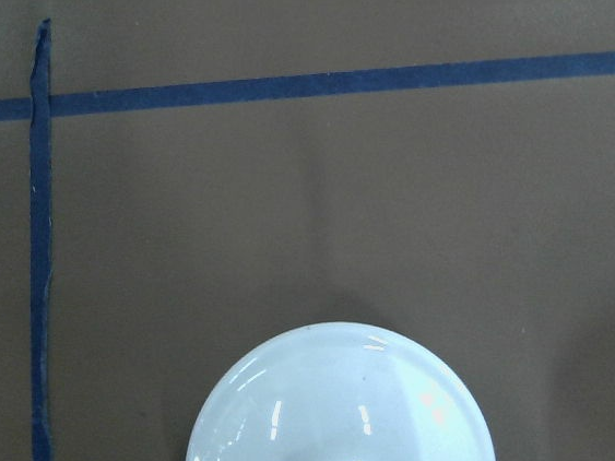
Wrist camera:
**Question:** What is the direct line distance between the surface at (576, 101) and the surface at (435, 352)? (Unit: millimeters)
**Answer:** Roughly 118 millimeters in a straight line.

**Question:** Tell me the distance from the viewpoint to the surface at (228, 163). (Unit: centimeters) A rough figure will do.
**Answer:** The surface at (228, 163) sits about 22 centimeters away.

